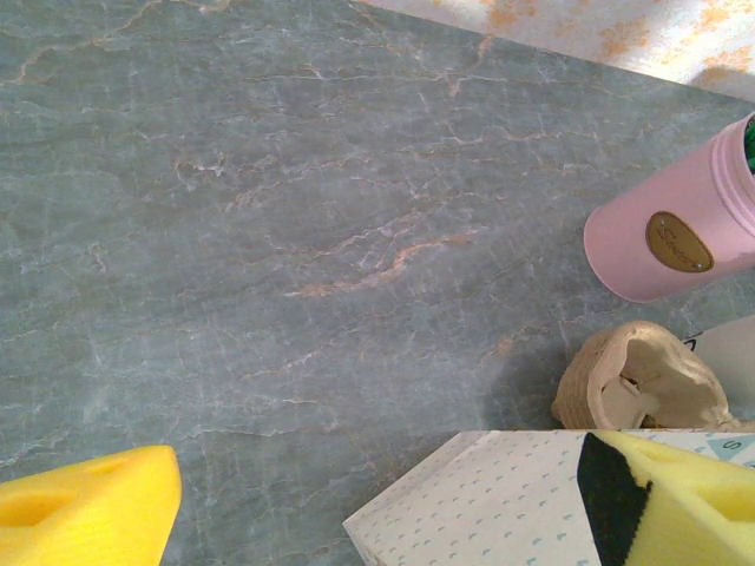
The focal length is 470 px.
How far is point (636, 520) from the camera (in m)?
0.073
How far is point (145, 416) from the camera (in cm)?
30.3
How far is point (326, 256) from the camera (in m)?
0.372
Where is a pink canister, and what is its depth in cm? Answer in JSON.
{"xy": [667, 242], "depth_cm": 36.5}
